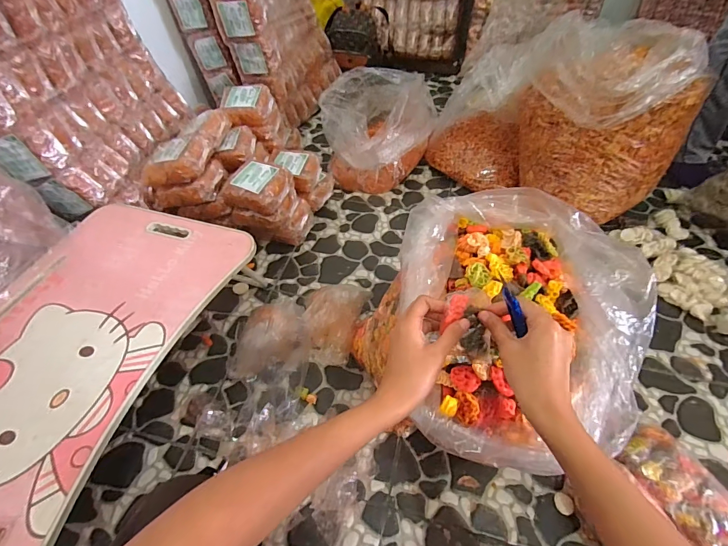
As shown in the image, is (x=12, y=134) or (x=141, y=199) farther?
(x=141, y=199)

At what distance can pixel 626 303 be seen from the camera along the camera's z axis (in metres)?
0.456

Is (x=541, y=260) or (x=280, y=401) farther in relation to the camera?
(x=280, y=401)

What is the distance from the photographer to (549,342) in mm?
318

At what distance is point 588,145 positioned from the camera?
870 mm

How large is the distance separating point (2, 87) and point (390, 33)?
4.428ft

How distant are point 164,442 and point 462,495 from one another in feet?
1.860

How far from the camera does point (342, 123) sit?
1.101 meters

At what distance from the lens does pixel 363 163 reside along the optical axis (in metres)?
1.089

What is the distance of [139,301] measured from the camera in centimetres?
64.0

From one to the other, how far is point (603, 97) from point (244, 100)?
0.869m

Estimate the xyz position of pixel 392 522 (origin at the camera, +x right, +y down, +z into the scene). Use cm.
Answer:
(4.9, 42.7, 62.8)

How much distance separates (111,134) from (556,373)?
1.026 metres

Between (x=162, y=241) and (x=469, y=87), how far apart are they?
2.993ft

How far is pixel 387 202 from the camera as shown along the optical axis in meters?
1.141

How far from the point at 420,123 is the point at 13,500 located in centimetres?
113.6

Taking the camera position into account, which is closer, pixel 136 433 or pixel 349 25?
pixel 136 433

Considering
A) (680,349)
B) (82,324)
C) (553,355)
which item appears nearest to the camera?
(553,355)

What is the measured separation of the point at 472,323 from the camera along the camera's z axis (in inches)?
14.99

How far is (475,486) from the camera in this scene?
65.7cm

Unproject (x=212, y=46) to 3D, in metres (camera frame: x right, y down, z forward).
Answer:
(-0.490, -0.731, 1.186)

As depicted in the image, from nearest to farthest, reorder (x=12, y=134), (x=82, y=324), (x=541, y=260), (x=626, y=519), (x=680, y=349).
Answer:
(x=626, y=519)
(x=541, y=260)
(x=82, y=324)
(x=12, y=134)
(x=680, y=349)

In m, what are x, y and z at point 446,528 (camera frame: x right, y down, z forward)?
(0.140, 0.432, 0.620)
